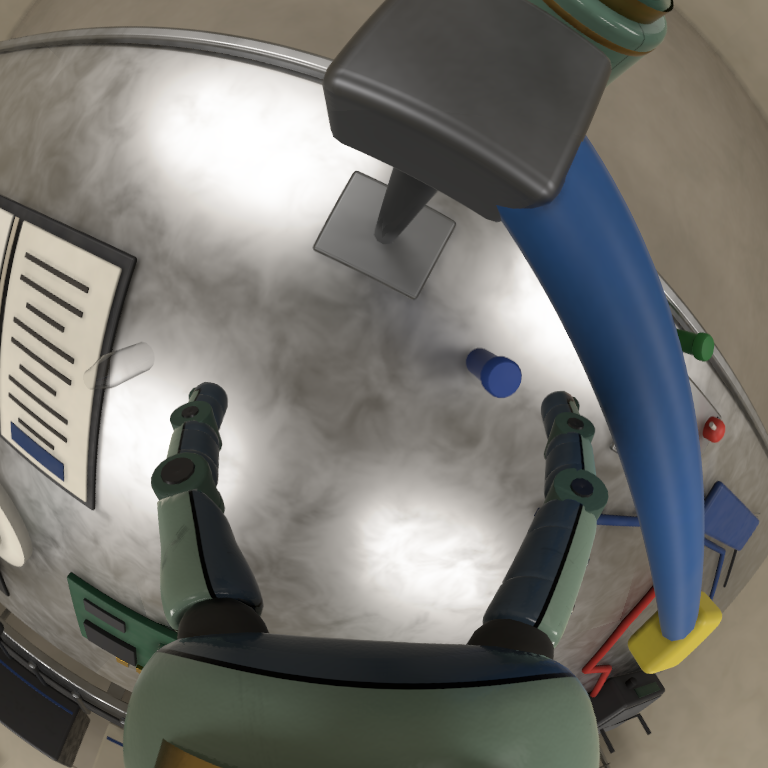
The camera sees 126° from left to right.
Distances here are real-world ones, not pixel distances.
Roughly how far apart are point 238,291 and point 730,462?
81.3cm

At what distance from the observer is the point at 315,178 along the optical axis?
0.261 meters

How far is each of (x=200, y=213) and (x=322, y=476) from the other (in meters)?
0.280

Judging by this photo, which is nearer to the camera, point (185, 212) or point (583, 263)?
point (583, 263)

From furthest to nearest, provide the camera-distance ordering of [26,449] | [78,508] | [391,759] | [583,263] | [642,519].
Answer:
1. [78,508]
2. [26,449]
3. [642,519]
4. [583,263]
5. [391,759]

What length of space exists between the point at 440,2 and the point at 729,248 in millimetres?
2222

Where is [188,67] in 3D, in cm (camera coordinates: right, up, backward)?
(-19.8, 32.0, -20.8)

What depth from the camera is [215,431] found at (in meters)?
0.079

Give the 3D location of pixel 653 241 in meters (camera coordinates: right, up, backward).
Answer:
(1.146, 0.606, -1.088)

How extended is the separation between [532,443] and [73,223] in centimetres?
55.8

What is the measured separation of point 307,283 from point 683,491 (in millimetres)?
289

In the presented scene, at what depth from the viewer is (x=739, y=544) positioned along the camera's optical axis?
478mm

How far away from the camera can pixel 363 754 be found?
16mm

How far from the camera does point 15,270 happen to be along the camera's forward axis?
0.762 ft

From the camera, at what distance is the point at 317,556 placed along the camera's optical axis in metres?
0.372

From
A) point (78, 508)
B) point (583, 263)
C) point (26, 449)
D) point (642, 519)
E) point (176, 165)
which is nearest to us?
point (583, 263)

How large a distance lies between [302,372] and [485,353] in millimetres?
163

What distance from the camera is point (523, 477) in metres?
0.360

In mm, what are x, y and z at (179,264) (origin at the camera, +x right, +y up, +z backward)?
(-189, 110, -271)

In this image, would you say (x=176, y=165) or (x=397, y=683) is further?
(x=176, y=165)

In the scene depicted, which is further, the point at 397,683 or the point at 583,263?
the point at 583,263

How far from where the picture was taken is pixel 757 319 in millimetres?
1233

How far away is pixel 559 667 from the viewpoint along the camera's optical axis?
0.026 m
